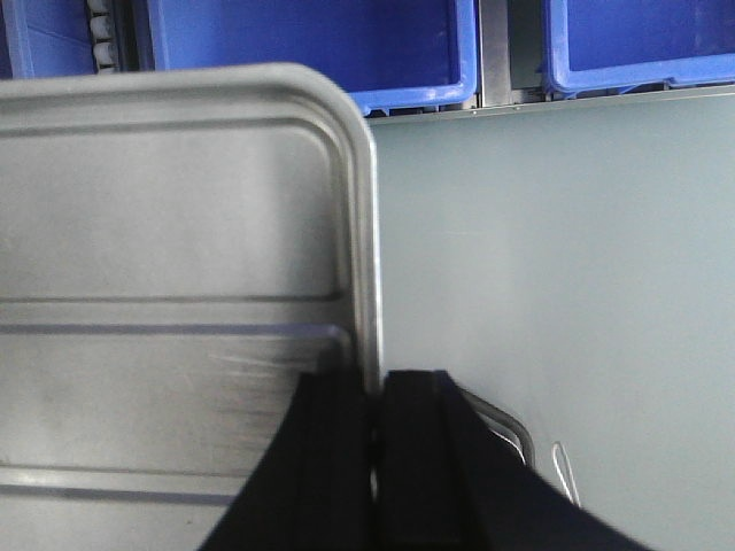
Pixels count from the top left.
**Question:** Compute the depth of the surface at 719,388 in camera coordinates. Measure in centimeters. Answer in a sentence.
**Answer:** The z-distance from the camera to the surface at 719,388 is 92.8 cm.

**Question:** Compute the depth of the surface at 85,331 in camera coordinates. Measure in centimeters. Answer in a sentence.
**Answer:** The z-distance from the camera to the surface at 85,331 is 13.3 cm.

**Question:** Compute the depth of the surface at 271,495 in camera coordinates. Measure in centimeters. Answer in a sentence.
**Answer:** The z-distance from the camera to the surface at 271,495 is 7.7 cm.

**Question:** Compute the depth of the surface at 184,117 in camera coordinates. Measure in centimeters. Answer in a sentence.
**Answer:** The z-distance from the camera to the surface at 184,117 is 11.8 cm.

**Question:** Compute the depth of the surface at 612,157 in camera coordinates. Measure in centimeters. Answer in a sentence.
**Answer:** The z-distance from the camera to the surface at 612,157 is 90.7 cm.

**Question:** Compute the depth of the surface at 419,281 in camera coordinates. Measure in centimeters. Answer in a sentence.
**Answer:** The z-distance from the camera to the surface at 419,281 is 95.7 cm.

